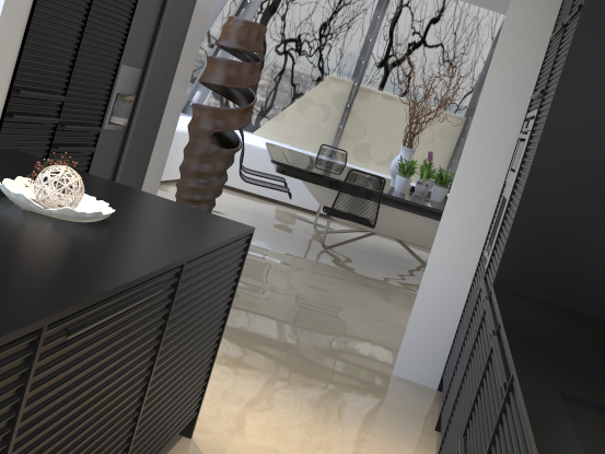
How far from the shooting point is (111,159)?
6076 millimetres

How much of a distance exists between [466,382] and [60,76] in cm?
260

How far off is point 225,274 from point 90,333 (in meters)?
1.35

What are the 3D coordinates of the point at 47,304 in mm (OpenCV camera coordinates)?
(-492, 149, 1898)

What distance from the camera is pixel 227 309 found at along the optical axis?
3714 millimetres

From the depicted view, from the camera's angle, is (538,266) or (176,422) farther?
(538,266)

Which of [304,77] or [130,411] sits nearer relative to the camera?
[130,411]

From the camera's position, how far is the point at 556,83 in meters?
4.21

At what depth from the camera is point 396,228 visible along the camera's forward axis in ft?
30.7

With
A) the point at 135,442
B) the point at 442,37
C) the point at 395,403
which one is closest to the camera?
the point at 135,442

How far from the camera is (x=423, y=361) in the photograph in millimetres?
5611

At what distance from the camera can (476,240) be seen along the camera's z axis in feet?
18.1

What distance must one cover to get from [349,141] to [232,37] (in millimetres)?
5123

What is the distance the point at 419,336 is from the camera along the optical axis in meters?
5.60

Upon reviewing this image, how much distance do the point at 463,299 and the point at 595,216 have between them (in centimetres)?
162

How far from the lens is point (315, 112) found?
12.3m

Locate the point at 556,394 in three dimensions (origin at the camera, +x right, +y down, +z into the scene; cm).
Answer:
(64, 42, 245)

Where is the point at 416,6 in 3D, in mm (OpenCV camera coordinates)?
(1396, -2710, 11759)

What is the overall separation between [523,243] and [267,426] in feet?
4.38

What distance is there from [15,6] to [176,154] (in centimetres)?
645

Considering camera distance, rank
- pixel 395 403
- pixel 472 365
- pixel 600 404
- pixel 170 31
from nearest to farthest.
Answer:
pixel 600 404
pixel 472 365
pixel 395 403
pixel 170 31

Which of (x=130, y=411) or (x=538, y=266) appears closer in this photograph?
(x=130, y=411)

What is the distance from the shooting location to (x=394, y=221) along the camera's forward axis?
9.28 m
